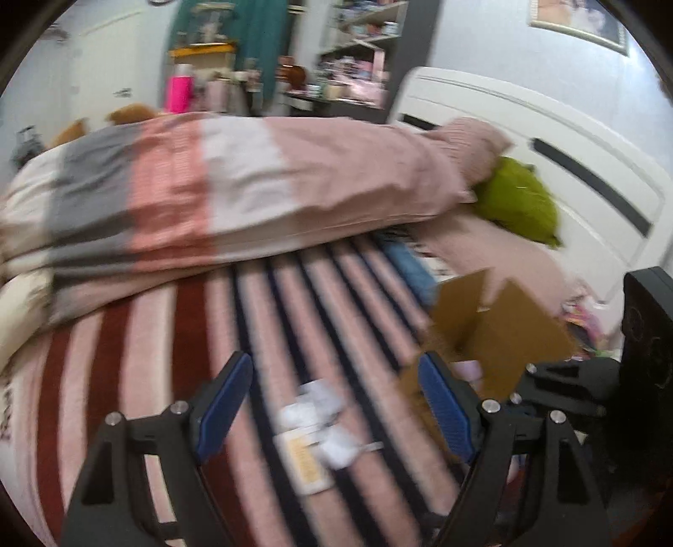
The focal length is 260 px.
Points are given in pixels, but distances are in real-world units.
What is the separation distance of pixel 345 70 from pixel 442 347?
7.258 feet

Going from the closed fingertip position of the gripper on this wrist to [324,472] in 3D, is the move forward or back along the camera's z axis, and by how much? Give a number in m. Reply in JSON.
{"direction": "forward", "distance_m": 0.113}

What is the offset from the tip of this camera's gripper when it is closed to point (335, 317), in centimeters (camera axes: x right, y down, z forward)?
(0.0, 2.0, 30.2)

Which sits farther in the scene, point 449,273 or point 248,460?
point 449,273

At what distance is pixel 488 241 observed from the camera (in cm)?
57.7

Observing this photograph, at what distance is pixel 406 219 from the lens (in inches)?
23.07

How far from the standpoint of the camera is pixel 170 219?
374mm

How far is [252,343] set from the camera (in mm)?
363

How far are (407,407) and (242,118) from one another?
70.3cm

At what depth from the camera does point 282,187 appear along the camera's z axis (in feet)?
1.500

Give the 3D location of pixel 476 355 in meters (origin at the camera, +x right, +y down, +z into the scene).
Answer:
(0.226, 0.114, 0.360)

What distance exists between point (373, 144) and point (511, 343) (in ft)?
1.641

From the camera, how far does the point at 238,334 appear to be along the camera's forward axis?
1.212 feet

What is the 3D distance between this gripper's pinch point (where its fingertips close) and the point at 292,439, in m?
0.199

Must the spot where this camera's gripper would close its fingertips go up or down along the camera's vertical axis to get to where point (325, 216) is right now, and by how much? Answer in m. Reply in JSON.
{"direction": "up", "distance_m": 0.168}

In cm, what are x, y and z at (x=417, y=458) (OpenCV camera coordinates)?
(10.6, 22.5, 26.7)

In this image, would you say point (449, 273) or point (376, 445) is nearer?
point (376, 445)

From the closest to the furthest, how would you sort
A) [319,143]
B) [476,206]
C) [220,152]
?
[220,152] → [319,143] → [476,206]

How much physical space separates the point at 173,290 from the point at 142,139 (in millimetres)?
328

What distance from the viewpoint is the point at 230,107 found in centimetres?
175.8

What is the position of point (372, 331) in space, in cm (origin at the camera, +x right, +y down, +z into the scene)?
(6.0, 7.8, 42.0)

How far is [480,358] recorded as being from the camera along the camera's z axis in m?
0.354

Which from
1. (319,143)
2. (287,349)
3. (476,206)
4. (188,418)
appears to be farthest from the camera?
(476,206)

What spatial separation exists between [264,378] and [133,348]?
218 millimetres

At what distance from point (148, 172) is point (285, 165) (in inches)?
10.98

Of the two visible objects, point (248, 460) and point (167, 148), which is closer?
point (248, 460)

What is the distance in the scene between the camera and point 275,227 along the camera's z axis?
462mm
